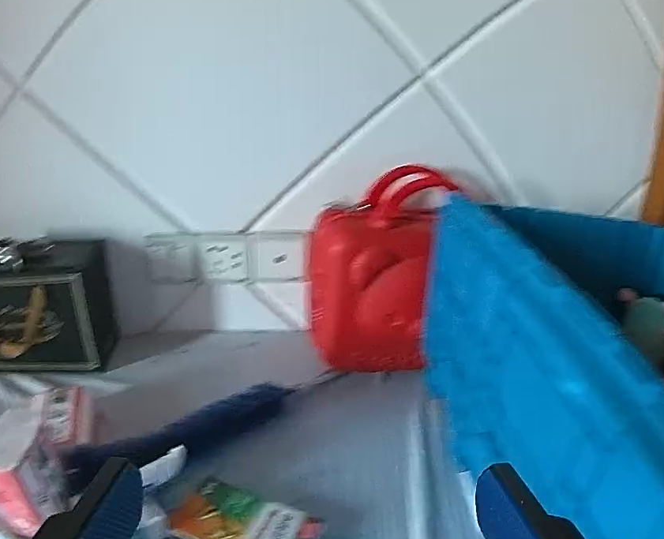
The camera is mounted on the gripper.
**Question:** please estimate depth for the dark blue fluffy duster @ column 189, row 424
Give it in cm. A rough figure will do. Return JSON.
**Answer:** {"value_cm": 53}

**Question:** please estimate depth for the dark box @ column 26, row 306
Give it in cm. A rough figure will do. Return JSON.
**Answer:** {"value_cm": 58}

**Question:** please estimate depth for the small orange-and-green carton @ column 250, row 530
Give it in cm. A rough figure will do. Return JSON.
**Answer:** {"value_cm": 41}

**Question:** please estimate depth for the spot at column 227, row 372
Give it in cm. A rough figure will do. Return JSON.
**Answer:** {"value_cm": 68}

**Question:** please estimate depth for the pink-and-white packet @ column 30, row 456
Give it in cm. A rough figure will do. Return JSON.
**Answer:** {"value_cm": 37}

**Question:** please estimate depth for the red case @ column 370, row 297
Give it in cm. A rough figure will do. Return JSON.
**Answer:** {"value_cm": 63}

